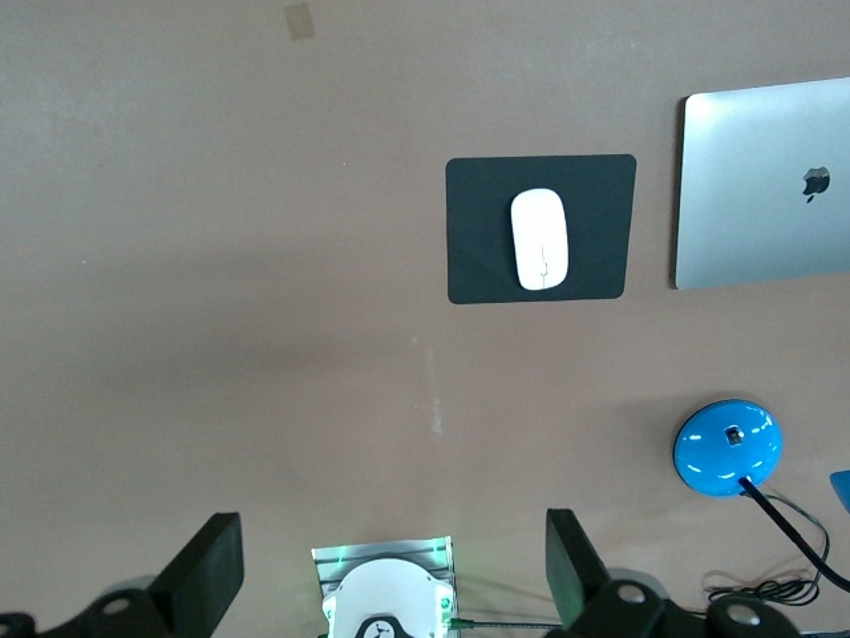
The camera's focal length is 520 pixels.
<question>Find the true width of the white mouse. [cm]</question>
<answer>5.6 cm</answer>
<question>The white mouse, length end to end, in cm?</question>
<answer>10.9 cm</answer>
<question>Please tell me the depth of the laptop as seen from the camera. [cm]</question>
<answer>55.1 cm</answer>
